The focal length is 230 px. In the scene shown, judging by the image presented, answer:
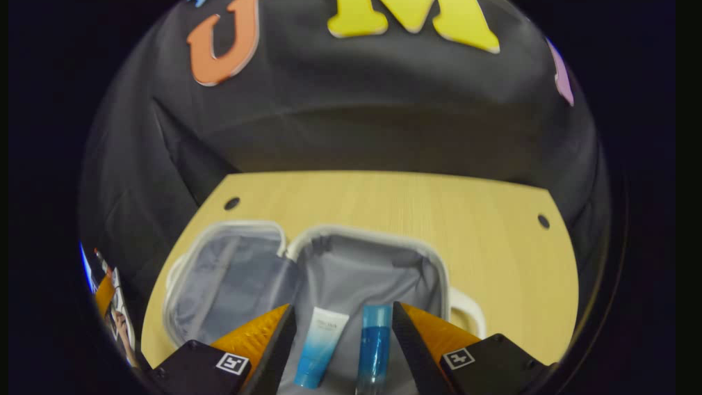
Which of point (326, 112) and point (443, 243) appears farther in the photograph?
point (326, 112)

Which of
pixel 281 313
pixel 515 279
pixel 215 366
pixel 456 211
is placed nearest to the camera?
pixel 215 366

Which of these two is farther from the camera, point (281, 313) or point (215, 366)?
point (281, 313)

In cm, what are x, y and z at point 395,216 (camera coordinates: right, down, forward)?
(8.1, 3.8, 41.3)

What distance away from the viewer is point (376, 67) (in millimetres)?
414

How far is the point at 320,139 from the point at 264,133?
0.501 ft

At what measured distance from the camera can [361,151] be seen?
0.572 metres

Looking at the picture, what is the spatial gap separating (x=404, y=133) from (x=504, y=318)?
0.470 m

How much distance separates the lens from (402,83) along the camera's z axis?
1.417ft

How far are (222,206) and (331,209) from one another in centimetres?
30.4

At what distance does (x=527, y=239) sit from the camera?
31.8 centimetres

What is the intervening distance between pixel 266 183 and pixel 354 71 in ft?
1.261

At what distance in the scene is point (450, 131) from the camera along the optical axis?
0.485m

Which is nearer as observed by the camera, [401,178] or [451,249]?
[451,249]

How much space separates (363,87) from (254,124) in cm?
29.0

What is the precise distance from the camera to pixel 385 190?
1.567ft

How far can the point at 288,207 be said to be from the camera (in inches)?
19.12

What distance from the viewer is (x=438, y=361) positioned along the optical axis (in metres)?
0.065

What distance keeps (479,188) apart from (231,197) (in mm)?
606

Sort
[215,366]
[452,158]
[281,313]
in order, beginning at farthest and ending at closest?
[452,158] > [281,313] > [215,366]

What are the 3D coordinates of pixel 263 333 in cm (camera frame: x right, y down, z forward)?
(-4.5, 7.7, 9.1)

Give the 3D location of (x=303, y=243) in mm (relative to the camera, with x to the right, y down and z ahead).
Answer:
(-65, 71, 304)

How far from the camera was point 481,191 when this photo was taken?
435 mm
